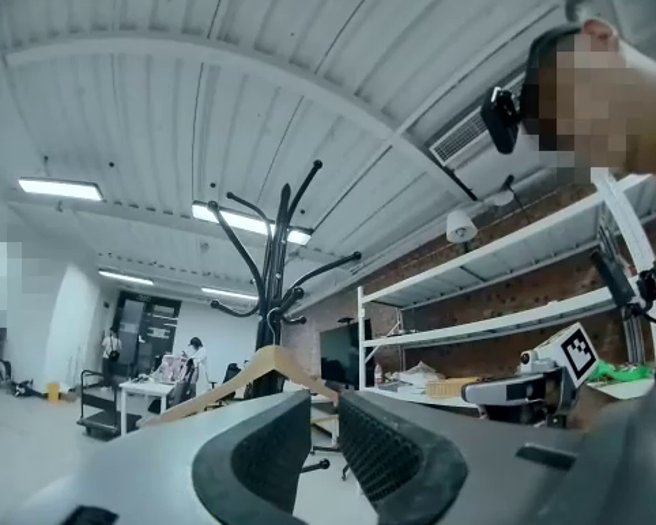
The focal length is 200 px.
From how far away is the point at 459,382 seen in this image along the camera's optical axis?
3.158ft

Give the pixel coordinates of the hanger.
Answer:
(238, 376)

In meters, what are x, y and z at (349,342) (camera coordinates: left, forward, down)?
(-0.258, 2.304, 0.939)

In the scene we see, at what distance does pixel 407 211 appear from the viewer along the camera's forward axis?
2327 millimetres

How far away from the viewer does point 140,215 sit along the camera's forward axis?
2039 millimetres

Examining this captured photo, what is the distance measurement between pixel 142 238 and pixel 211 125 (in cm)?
250.9

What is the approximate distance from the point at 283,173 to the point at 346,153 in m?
0.608

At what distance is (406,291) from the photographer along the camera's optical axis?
5.614ft

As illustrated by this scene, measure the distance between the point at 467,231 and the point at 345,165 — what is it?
3.813ft

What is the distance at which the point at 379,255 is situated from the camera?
2.853 metres

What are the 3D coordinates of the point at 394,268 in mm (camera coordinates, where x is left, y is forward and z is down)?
(-864, 2643, 69)

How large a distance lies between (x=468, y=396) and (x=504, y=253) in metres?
1.307

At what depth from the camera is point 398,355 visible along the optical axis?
2.084 meters

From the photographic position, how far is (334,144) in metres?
1.638

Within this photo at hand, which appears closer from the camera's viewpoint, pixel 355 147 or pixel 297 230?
pixel 355 147

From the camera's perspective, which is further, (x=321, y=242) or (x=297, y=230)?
(x=321, y=242)

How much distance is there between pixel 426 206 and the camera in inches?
87.13

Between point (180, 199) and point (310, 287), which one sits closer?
point (180, 199)
